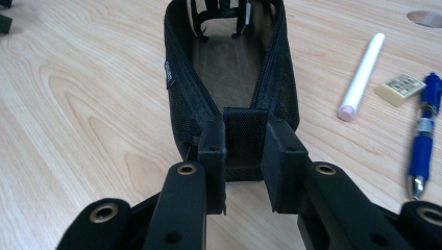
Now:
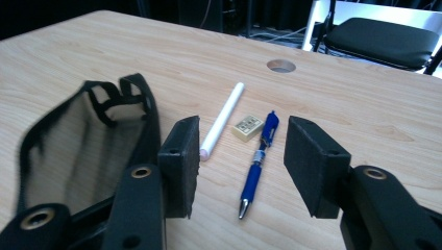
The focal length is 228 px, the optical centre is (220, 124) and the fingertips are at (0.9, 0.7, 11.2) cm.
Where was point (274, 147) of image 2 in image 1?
[439, 118]
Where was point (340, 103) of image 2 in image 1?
out of view
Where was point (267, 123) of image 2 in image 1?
[429, 87]
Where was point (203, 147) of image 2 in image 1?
[348, 103]
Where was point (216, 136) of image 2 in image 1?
[361, 94]
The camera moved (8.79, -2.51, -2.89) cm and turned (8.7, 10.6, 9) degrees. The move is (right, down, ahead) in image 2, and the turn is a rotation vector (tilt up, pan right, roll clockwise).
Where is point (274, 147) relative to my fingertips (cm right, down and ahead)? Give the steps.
Match in image 1: (439, 118)
Lens distortion: small
With the camera's turn undone = (439, 118) rotated by (-8.7, -10.6, -9) degrees = (369, 125)
Parallax in x = 369 - 274 = 95 px
Pixels from centre = 369 - 220 = 149 px
Depth = (focal length · move right - pixels from centre · move ahead) / parallax = (228 · 8.79 - 149 · (-2.89)) / 95 = (2004.12 - (-430.61)) / 95 = 2434.73 / 95 = 25.6 cm
Right of the camera = (x - centre x) · depth / focal length = (274 - 220) · 25.6 / 228 = 6.1 cm
Down from the camera = (y - centre y) · depth / focal length = (147 - 124) · 25.6 / 228 = 2.6 cm
From the fingertips = (right, down, depth) - fingertips = (6.1, 2.6, 25.6) - (0.9, 0.7, 11.2) = (5.2, 1.9, 14.4) cm
Would the fingertips close on that exact spot? no
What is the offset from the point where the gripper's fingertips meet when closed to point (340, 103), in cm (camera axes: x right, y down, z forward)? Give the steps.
Match in image 1: out of view, so can't triangulate
Estimated depth ≈ 31.3 cm
Right of the camera = (x - centre x) · depth / focal length = (340 - 220) · 31.3 / 228 = 16.5 cm
Down from the camera = (y - centre y) · depth / focal length = (103 - 124) · 31.3 / 228 = -2.9 cm
From the fingertips = (right, down, depth) - fingertips = (16.5, -2.9, 31.3) - (0.9, 0.7, 11.2) = (15.6, -3.6, 20.1) cm
Would the fingertips close on that exact spot? no
